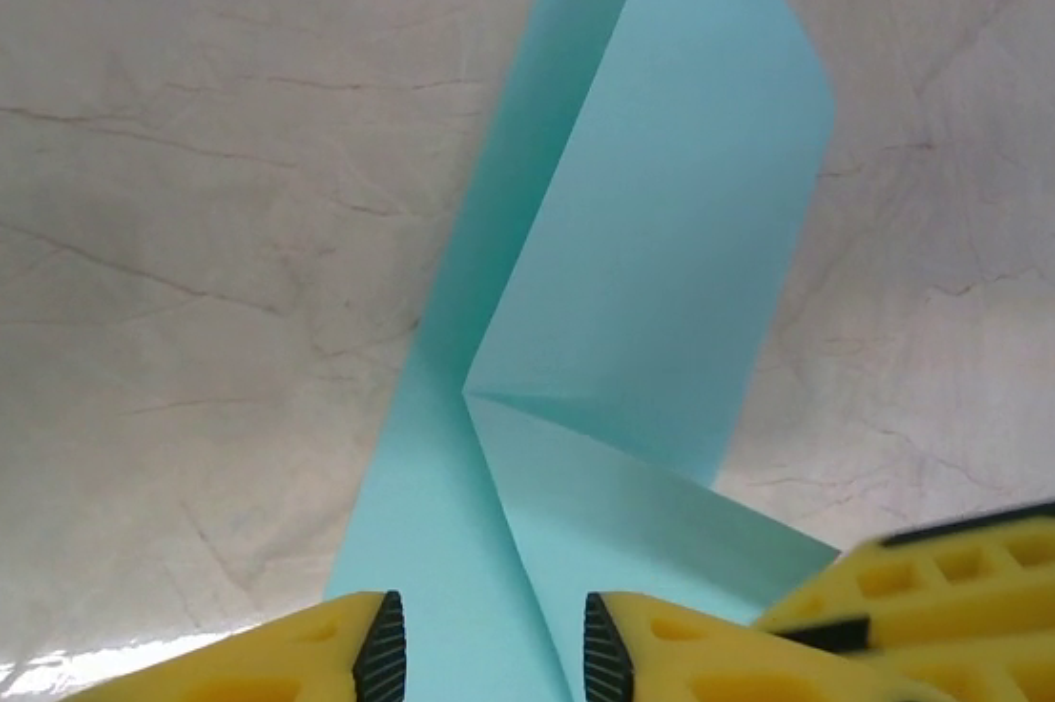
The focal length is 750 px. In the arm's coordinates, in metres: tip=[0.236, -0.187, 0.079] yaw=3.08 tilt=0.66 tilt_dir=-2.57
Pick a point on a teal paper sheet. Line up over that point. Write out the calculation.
Teal paper sheet: pixel (550, 449)
Spot straight below the gripper: (320, 504)
Offset right in the image ≈ 0.054 m
Offset up in the image ≈ 0.004 m
Image right, in the arm's axes = (cos(yaw), sin(yaw)) = (cos(3.08), sin(3.08)) = (-0.998, 0.062)
Image up, in the arm's axes = (-sin(yaw), cos(yaw)) = (-0.062, -0.998)
Move = offset right * image right + offset up * image up = 0.054 * (-0.998, 0.062) + 0.004 * (-0.062, -0.998) = (-0.054, -0.001) m
New position = tip + move = (0.236, -0.187) + (-0.054, -0.001) = (0.182, -0.188) m
Length of the move = sqrt((-0.054)^2 + (-0.001)^2) = 0.054 m
Lined up already (within 0.02 m)? 0.054 >= 0.02, so no
